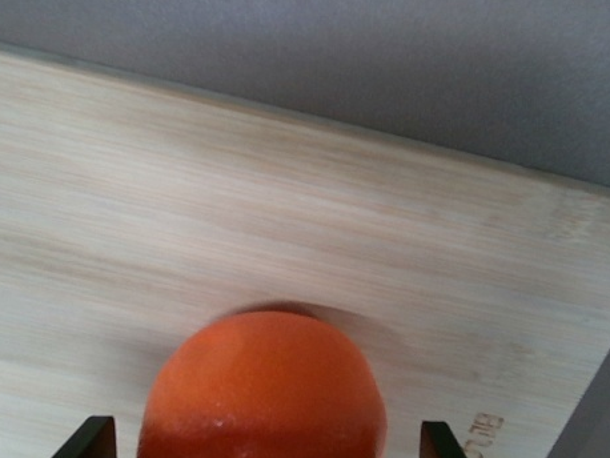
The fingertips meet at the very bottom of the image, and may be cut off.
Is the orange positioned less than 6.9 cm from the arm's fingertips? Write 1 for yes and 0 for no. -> 1
